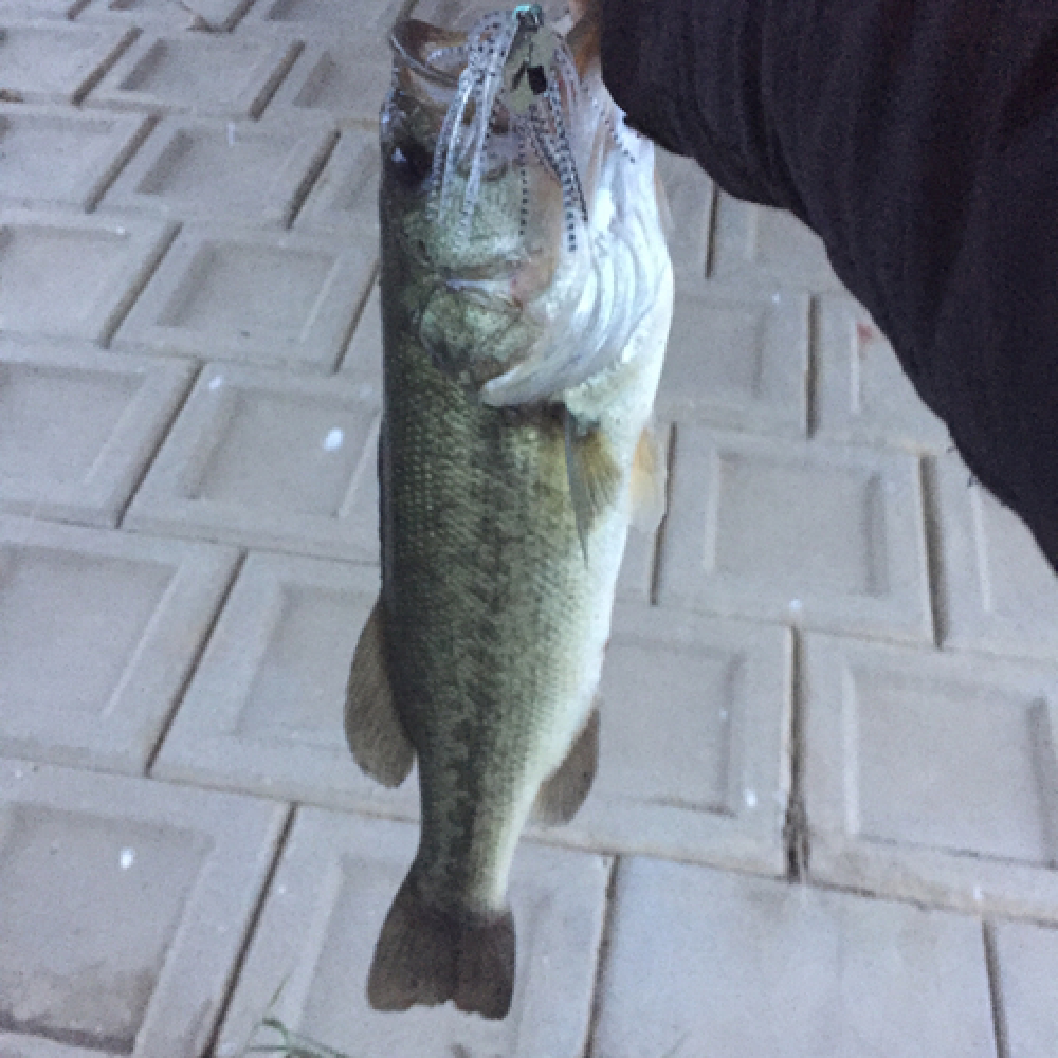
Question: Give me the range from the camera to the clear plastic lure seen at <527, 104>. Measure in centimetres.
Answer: 53 cm

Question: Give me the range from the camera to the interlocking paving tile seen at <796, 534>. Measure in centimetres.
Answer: 93 cm

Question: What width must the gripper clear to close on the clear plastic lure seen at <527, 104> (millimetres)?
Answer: 41 mm

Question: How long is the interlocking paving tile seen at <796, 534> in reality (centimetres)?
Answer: 17 cm

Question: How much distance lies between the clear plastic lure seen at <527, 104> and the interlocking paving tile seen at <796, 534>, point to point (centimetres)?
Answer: 46 cm

